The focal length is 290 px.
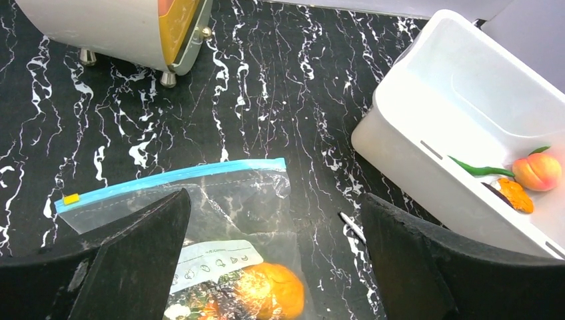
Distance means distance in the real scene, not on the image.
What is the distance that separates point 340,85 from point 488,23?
582 mm

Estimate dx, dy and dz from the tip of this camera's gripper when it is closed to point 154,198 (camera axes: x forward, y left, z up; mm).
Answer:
(181, 140, -22)

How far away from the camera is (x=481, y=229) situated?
0.447m

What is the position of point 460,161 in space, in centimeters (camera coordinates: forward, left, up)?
(57.7, -37.1, 0.4)

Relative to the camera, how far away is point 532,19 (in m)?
0.705

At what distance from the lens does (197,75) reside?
0.500 metres

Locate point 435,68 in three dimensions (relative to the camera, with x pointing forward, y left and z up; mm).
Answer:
(591, -327, 196)

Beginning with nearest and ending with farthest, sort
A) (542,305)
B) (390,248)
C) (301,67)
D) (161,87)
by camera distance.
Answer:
(542,305) → (390,248) → (161,87) → (301,67)

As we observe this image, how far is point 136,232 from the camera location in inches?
3.80

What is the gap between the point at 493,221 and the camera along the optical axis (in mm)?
410

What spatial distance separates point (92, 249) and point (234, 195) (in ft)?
0.925

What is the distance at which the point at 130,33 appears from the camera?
1.095 ft

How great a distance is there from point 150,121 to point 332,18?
1.503 feet

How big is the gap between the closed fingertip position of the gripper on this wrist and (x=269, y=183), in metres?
0.211

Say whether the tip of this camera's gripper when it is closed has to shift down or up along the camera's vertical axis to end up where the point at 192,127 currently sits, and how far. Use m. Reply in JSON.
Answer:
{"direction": "up", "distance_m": 0.075}

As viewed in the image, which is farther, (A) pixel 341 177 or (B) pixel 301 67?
(B) pixel 301 67

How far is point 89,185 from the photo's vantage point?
1.283 ft

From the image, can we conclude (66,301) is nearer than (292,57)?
Yes

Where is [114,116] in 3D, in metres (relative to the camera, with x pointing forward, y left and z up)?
(0.436, 0.248, 0.071)

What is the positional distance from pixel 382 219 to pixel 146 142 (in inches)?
15.78

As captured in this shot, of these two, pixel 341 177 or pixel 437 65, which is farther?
pixel 437 65

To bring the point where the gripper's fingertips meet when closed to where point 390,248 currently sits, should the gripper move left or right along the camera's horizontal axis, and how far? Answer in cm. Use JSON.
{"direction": "right", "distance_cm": 4.5}

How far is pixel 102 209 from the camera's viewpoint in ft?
1.030

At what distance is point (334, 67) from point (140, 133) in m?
0.390

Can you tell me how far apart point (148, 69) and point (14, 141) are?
0.213m

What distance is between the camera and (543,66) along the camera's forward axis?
0.681 metres

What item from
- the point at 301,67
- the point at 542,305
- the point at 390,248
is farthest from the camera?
the point at 301,67
